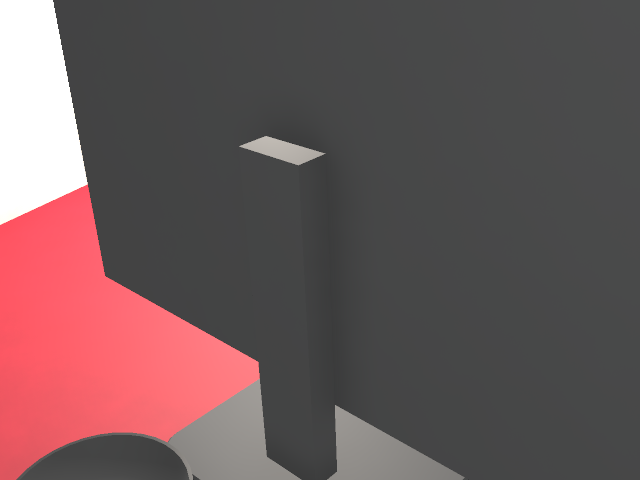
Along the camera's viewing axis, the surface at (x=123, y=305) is 87.6 centimetres out.
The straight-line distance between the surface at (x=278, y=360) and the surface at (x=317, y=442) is 7.1 centimetres.
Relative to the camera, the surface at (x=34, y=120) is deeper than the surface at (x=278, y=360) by 51.3 centimetres.
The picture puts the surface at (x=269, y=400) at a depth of 60.4 centimetres.
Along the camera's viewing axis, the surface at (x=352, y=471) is 62.0 centimetres out.
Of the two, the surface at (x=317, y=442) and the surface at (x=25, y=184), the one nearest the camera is the surface at (x=317, y=442).
